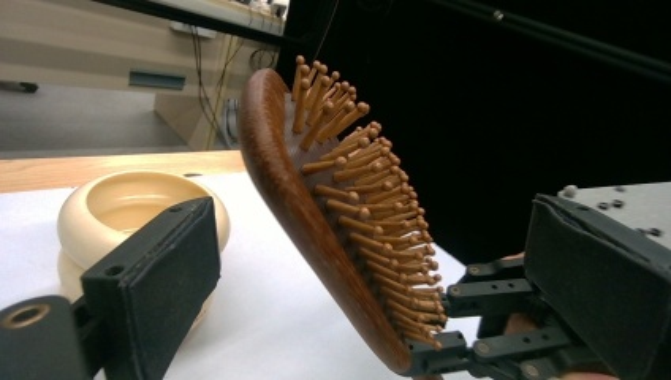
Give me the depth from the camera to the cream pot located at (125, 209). The cream pot located at (125, 209) sits about 0.240 m away.
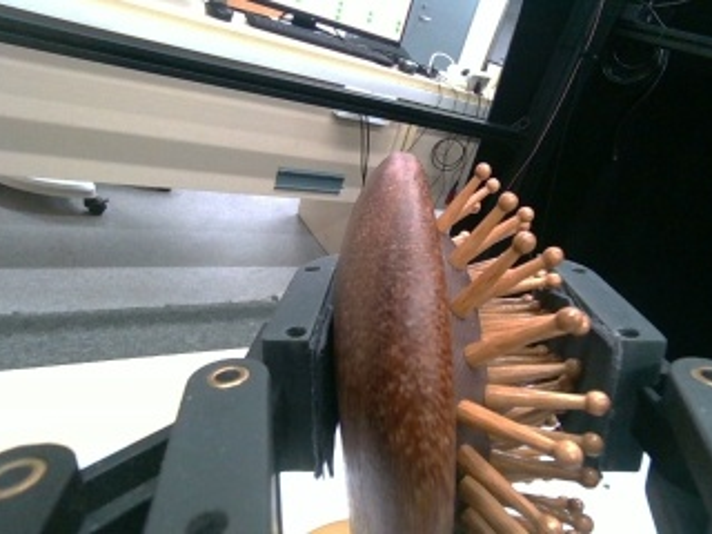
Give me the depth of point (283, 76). Point (283, 76) sits about 0.961 m away.
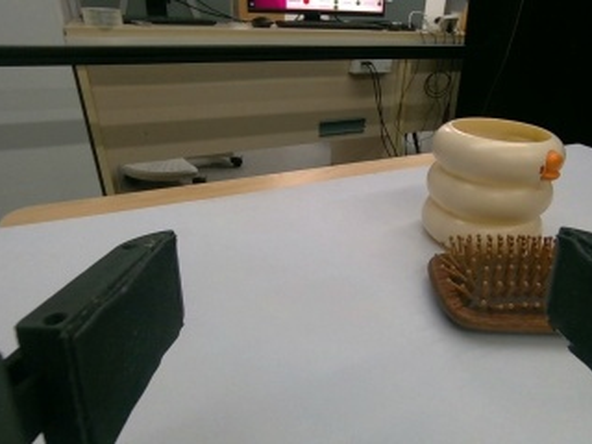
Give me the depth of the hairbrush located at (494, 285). The hairbrush located at (494, 285) sits about 0.263 m away.
